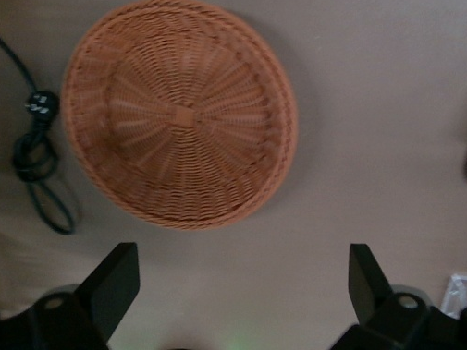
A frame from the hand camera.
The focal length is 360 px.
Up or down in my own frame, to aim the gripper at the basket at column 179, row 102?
up
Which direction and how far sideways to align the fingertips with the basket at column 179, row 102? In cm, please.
left by 11.0
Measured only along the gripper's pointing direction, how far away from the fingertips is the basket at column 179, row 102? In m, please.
0.321
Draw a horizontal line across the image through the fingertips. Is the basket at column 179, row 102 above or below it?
above
